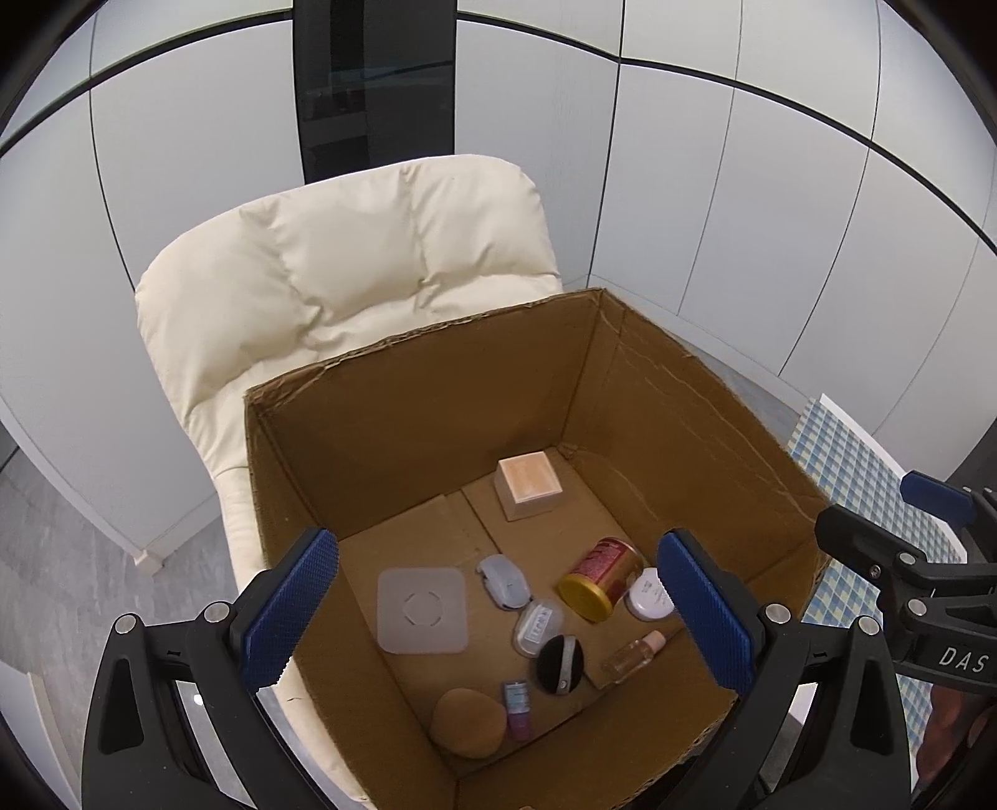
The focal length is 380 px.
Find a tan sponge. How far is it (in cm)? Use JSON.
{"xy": [469, 723], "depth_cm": 24.2}
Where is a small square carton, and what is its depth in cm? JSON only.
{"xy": [528, 486], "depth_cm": 36.6}
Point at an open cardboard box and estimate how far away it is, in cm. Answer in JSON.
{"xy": [698, 399], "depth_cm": 26.6}
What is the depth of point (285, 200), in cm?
31.8
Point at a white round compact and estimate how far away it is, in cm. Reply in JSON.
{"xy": [648, 603], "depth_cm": 32.0}
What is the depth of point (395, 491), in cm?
34.8
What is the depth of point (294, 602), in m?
0.077
